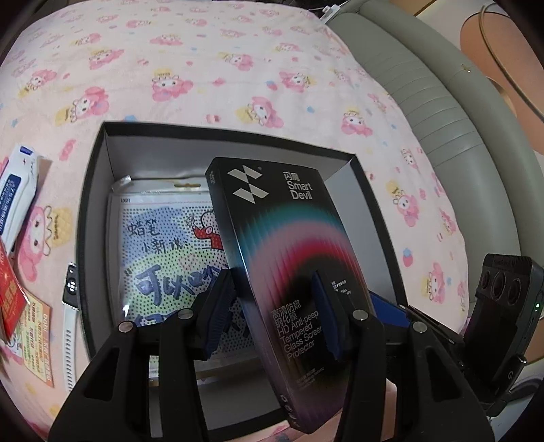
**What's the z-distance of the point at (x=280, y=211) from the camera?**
About 0.128 meters.

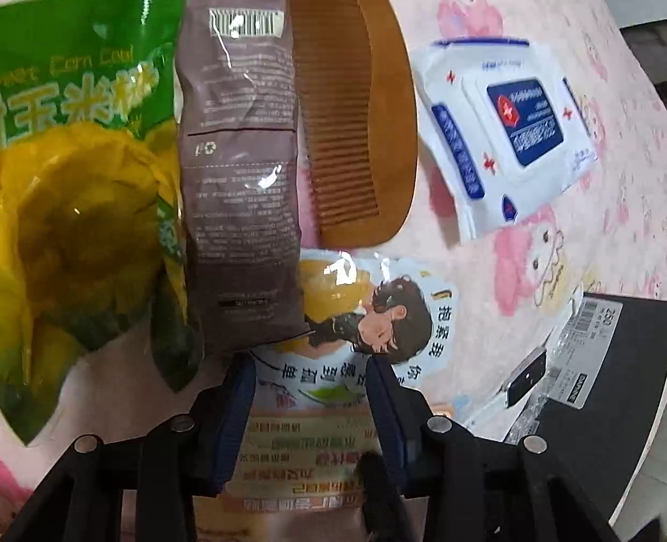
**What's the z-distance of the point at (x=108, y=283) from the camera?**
About 0.068 meters.

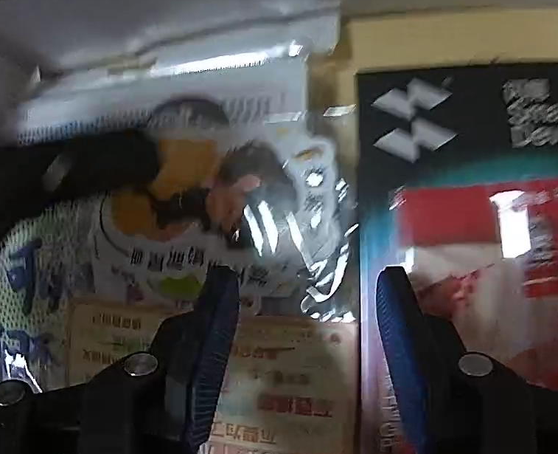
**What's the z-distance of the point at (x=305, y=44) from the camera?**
About 0.170 meters.

